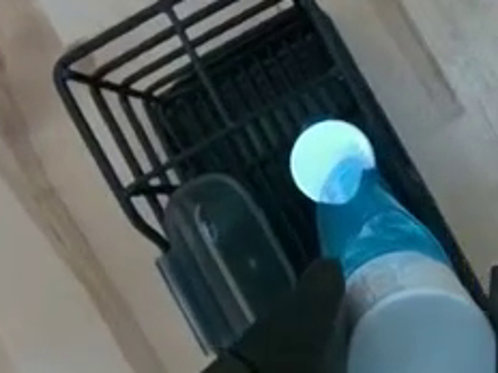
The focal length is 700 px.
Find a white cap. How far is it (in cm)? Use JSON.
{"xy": [333, 144], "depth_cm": 18.3}
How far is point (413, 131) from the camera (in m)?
0.284
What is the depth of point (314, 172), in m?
0.183
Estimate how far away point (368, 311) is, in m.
0.094
